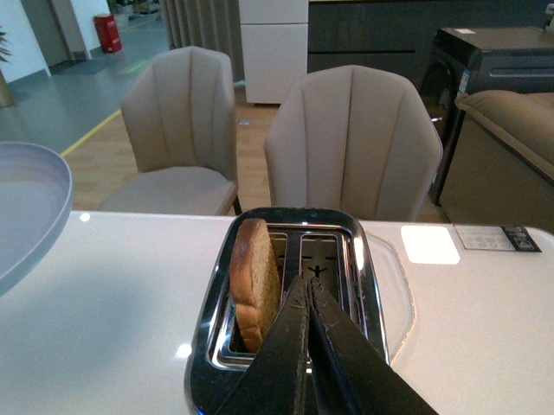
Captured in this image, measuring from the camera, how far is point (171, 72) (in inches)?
51.22

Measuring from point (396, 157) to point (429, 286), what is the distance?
0.56 m

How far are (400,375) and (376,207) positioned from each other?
2.451ft

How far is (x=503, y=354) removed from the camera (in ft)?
1.52

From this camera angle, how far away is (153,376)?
448 millimetres

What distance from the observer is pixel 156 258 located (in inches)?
24.78

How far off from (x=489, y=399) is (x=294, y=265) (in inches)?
12.18

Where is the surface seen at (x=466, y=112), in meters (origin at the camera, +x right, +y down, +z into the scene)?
(0.929, -0.488, 1.684)

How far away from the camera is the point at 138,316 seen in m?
0.52

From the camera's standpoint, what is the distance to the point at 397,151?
3.336 feet

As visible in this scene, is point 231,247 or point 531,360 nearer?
point 231,247

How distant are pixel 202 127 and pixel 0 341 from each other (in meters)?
1.03

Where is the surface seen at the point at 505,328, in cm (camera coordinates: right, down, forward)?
(33.2, 16.9, 49.6)

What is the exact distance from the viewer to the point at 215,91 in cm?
126.7

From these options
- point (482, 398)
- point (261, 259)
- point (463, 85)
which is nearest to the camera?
point (261, 259)

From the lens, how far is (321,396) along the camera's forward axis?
0.08m

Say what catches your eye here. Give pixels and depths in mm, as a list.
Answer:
- toaster [293,256]: 351 mm
- bread [255,281]: 291 mm

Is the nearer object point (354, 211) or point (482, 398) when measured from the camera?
point (482, 398)
